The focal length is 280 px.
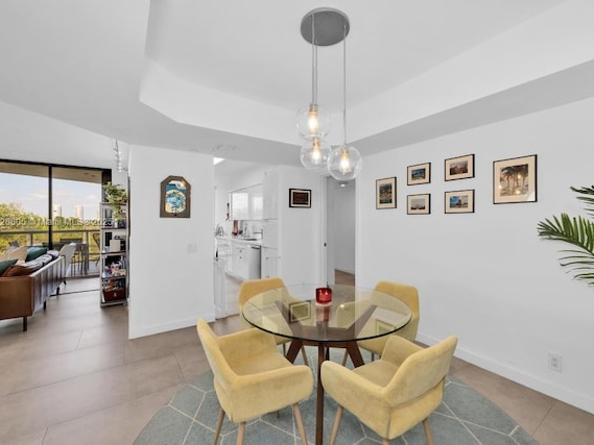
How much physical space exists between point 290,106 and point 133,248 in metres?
2.46

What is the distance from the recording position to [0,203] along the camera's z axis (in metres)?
5.98

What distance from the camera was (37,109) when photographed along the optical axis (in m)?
2.42

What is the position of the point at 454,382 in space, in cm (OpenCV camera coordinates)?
(133, 136, 232)

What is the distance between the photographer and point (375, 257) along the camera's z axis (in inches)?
144

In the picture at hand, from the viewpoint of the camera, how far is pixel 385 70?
2.34 meters

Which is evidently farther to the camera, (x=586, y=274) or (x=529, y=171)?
(x=529, y=171)

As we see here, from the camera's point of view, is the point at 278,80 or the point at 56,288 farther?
the point at 56,288

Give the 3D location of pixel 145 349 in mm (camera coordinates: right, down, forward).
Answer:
(-1585, 1341, 3069)

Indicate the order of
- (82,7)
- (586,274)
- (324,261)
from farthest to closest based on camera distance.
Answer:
1. (324,261)
2. (586,274)
3. (82,7)

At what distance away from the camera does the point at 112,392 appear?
2319 mm

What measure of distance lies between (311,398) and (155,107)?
8.60 feet

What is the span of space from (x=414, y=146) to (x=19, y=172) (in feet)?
25.5

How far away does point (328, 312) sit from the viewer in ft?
6.66

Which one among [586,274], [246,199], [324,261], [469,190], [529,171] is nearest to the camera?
[586,274]

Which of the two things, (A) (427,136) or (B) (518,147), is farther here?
(A) (427,136)

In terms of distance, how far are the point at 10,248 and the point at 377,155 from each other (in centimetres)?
692

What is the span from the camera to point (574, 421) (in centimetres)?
185

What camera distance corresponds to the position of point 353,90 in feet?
8.83

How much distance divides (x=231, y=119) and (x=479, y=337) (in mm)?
3208

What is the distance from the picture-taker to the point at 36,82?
1.98m

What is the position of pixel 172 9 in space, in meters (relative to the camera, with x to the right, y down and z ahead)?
(-0.73, -1.26, 1.71)

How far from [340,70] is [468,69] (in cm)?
97
